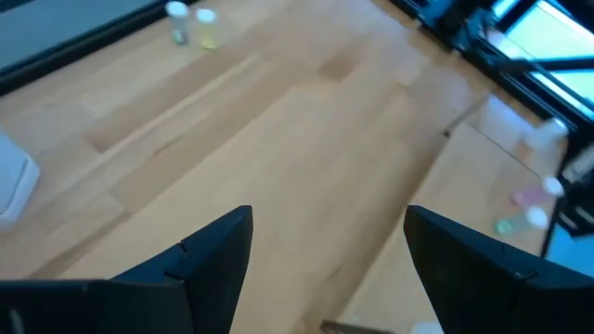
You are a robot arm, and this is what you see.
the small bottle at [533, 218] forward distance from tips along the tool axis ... 24.1 centimetres
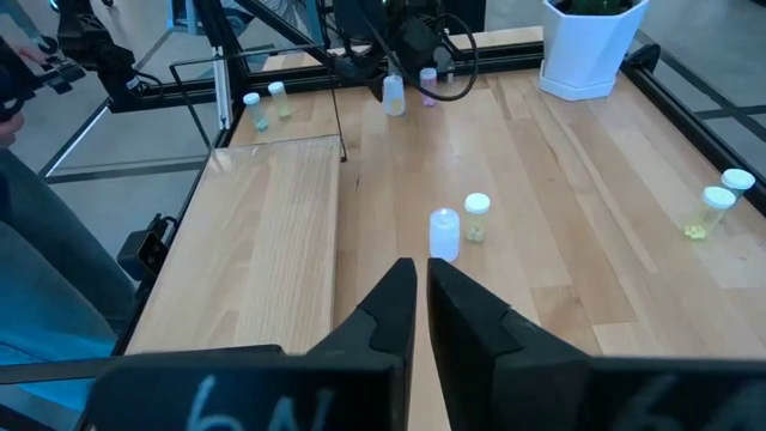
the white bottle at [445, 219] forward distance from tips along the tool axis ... 29.2 centimetres
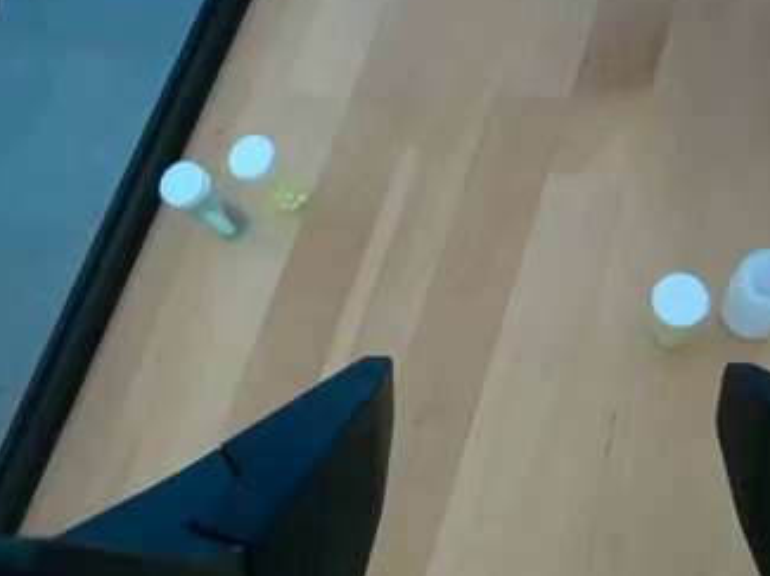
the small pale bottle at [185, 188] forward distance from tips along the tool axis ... 32.5 centimetres
